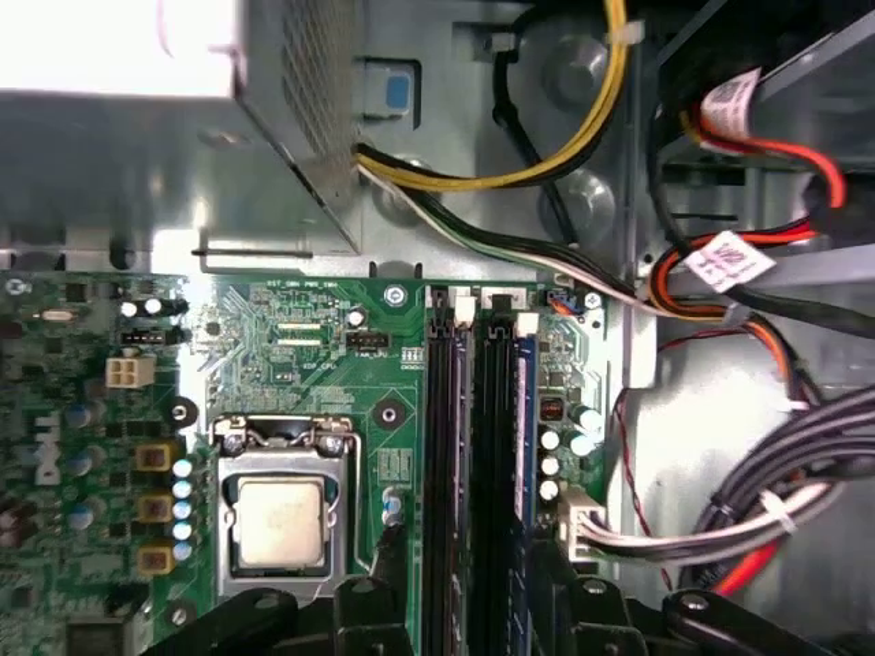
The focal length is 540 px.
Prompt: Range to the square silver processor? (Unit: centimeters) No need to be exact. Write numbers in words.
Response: Nineteen centimetres.

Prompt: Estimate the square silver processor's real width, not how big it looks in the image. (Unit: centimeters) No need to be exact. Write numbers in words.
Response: Three centimetres.

